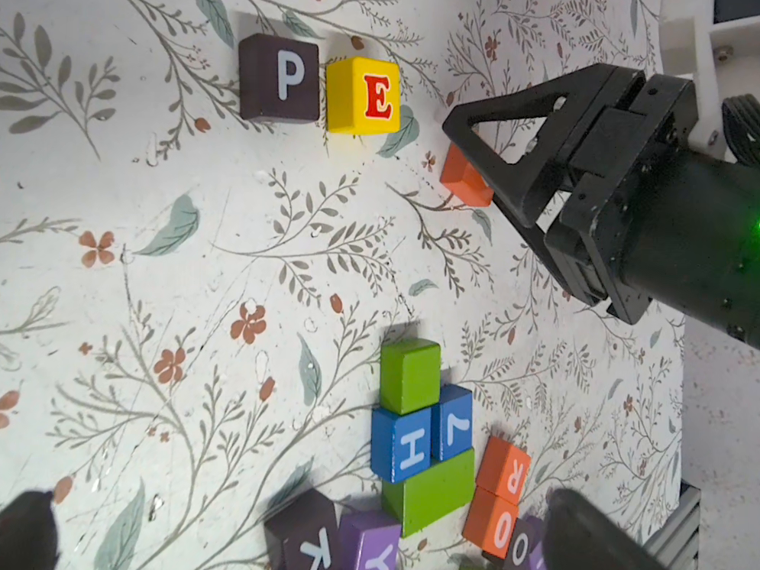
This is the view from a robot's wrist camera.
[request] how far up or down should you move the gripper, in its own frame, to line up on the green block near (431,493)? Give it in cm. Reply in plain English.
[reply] The up/down move of the end effector in its own frame that lines it up with the green block near (431,493) is 15.3 cm down.
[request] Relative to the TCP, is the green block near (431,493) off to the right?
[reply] yes
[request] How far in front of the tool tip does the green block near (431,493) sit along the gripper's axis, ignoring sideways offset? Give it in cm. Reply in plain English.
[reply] The along-axis distance from the fingertips to the green block near (431,493) works out to 12.0 cm.
